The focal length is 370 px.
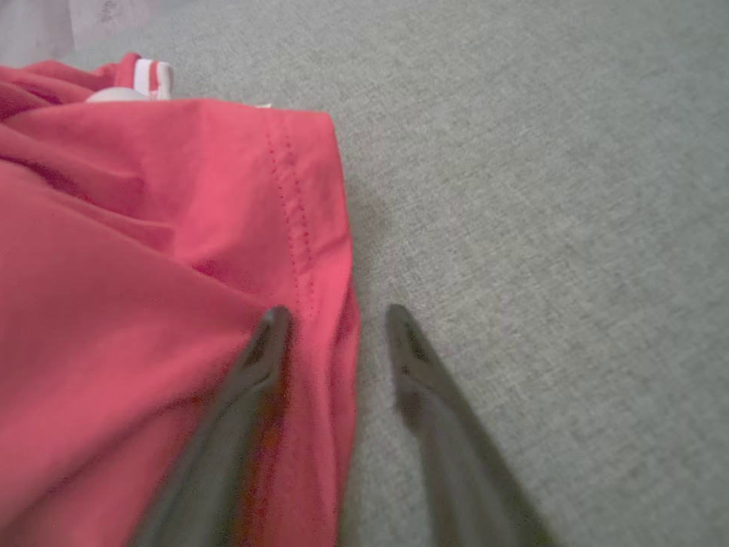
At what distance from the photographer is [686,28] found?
0.450ft

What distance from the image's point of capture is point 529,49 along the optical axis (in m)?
0.14

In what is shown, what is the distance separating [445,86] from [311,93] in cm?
4.7

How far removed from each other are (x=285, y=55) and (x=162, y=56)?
63 mm

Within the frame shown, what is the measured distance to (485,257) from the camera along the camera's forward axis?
0.329 ft

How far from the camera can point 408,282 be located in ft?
0.33

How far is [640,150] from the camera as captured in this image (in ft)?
0.37

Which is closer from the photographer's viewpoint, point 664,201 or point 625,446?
point 625,446

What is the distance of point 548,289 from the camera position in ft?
0.31

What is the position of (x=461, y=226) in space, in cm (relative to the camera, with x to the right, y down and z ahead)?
(2.7, -1.3, 10.5)

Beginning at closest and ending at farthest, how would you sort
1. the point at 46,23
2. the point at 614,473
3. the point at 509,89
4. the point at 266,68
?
the point at 614,473 → the point at 509,89 → the point at 266,68 → the point at 46,23

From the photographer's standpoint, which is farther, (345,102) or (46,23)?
(46,23)

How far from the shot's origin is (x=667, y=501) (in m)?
0.08

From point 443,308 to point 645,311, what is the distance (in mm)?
48

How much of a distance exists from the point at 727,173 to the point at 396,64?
108 millimetres

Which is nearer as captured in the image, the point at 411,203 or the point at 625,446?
the point at 625,446

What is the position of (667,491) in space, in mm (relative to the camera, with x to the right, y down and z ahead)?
(65, 47, 79)

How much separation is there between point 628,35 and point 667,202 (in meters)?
0.07

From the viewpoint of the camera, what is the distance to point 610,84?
0.13 meters

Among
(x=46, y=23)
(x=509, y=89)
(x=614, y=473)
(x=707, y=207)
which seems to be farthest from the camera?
(x=46, y=23)

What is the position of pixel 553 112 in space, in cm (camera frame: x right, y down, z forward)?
(5.9, -5.0, 12.2)

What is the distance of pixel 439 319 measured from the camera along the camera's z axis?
0.309ft

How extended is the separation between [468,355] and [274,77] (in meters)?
0.12
